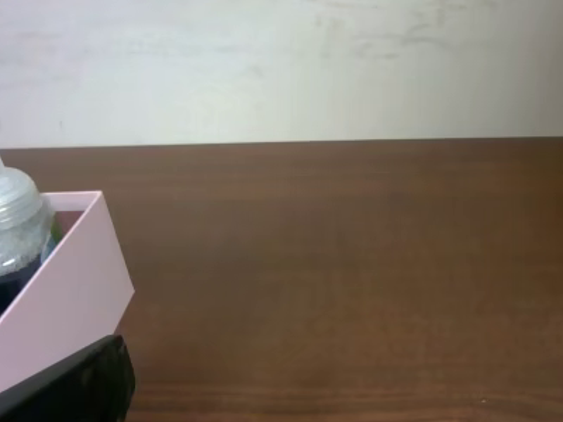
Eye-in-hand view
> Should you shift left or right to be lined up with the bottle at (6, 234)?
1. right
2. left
2. left
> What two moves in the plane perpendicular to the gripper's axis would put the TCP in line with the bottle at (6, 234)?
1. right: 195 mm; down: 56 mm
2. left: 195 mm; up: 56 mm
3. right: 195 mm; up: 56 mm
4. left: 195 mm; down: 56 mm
4. left: 195 mm; down: 56 mm
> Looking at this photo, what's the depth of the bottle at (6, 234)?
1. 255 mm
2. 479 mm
1. 255 mm
